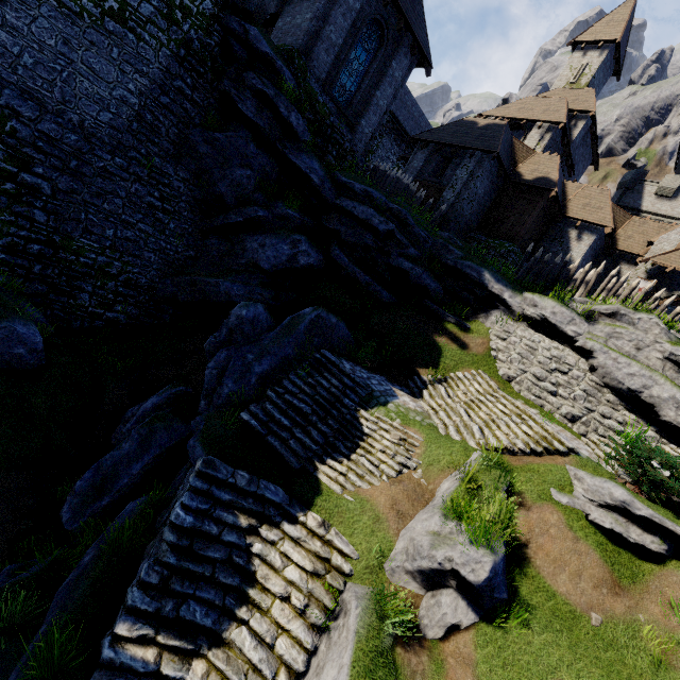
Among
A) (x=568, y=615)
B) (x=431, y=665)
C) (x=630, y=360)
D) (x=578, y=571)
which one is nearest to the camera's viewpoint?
(x=431, y=665)

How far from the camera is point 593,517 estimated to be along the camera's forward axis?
25.6ft

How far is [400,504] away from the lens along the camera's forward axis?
8.19 metres

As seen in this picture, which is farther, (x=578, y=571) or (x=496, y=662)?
(x=578, y=571)

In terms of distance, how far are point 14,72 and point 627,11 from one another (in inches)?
1745

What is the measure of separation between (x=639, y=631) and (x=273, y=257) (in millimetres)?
14624

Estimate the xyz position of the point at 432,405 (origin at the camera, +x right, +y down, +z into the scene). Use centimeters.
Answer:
(345, 243, 1262)

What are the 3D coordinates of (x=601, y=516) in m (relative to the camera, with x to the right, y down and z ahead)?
(5.95, 4.02, 7.73)

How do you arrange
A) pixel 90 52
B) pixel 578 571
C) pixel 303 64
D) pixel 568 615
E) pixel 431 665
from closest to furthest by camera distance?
1. pixel 431 665
2. pixel 568 615
3. pixel 578 571
4. pixel 90 52
5. pixel 303 64

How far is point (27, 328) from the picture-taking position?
398 inches

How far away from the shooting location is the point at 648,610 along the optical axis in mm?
6738

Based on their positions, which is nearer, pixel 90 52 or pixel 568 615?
pixel 568 615

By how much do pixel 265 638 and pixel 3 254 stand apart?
13570 mm

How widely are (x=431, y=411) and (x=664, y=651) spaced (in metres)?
7.23

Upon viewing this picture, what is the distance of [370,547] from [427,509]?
1.59 meters

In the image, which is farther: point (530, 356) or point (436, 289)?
point (436, 289)

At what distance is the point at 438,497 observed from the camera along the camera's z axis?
8.26 metres

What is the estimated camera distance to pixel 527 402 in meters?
14.2

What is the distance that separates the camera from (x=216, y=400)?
1023cm

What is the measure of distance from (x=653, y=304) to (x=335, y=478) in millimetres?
17069

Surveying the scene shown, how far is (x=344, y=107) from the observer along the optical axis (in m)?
16.6

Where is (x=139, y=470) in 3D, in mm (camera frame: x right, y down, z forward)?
(-5854, 3804, 9938)

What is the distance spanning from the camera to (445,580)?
673 cm
